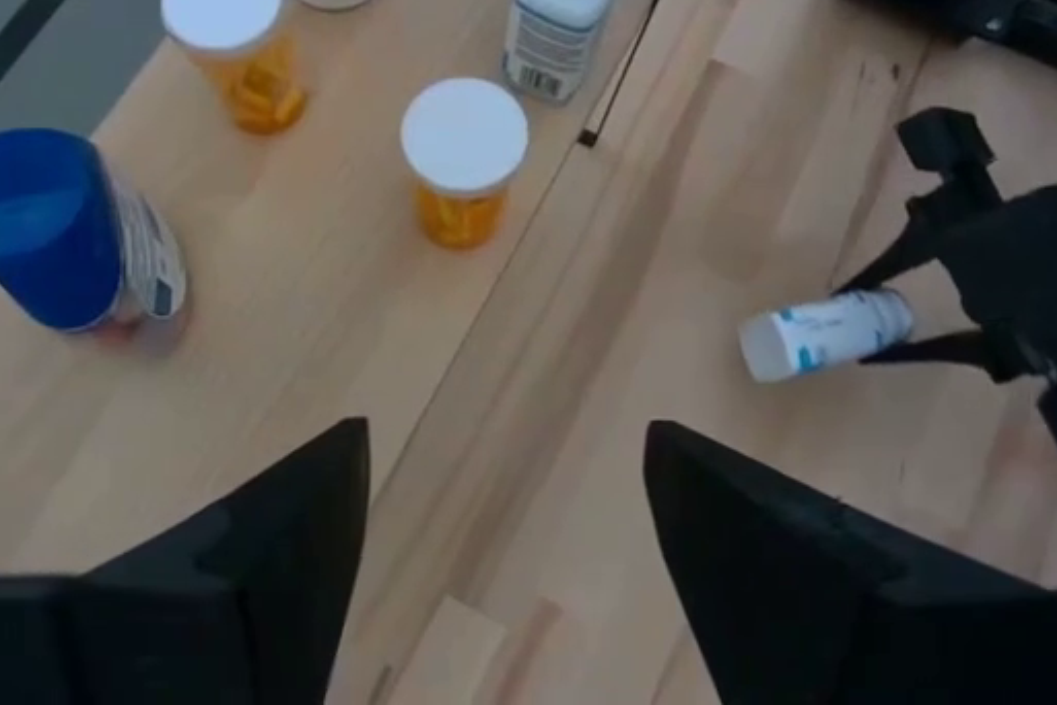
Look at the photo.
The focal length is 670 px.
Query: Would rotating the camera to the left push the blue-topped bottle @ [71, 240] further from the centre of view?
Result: no
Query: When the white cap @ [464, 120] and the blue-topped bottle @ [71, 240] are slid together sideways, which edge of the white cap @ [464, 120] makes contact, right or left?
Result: left
